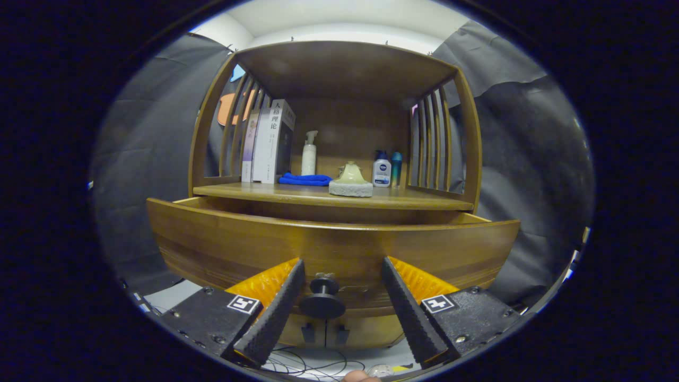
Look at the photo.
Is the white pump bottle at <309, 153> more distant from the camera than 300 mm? Yes.
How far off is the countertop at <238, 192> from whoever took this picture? Its depth is about 239 mm.
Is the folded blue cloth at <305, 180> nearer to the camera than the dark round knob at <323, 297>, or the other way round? That's the dark round knob.
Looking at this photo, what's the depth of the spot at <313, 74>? It's about 375 mm away.
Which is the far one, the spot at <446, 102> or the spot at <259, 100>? The spot at <259, 100>.
